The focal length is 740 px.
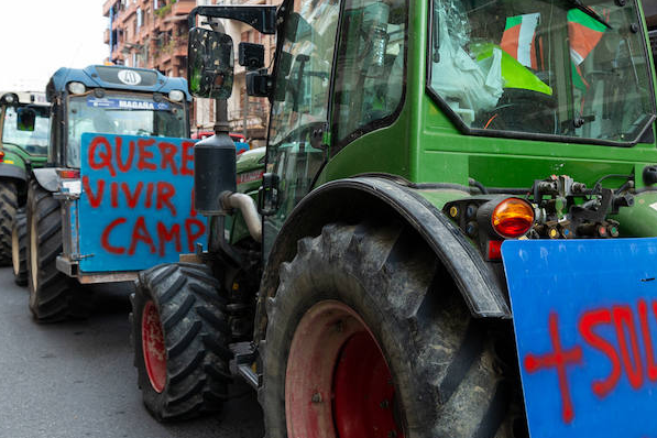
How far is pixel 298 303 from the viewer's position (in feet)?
8.55

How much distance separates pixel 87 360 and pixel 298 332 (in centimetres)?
404

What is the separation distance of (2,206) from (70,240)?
5056mm

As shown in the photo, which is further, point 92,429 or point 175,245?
point 175,245

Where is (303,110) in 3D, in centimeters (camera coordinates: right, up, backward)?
(-10, 51, -361)

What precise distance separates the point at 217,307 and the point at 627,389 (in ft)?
9.15

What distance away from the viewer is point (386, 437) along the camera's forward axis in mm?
2719

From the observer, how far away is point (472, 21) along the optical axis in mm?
2785

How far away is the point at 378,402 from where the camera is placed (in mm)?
2746

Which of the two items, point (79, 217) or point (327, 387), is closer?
point (327, 387)

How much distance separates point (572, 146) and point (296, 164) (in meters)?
1.34

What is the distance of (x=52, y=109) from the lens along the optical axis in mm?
10105

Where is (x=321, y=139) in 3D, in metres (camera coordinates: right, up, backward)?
(-0.01, 0.35, -3.33)

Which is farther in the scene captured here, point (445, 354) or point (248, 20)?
point (248, 20)

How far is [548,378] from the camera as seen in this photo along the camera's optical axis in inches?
71.4

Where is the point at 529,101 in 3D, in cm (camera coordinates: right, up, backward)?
(80, 46, -284)

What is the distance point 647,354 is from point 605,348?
16cm

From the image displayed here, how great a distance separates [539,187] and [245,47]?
7.05 feet

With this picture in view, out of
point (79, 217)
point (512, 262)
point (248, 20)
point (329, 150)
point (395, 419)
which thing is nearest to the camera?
point (512, 262)

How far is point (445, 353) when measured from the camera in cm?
198

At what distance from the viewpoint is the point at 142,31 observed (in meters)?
58.2

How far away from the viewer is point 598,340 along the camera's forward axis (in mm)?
1906

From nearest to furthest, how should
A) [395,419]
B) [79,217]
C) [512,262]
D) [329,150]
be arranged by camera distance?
[512,262], [395,419], [329,150], [79,217]
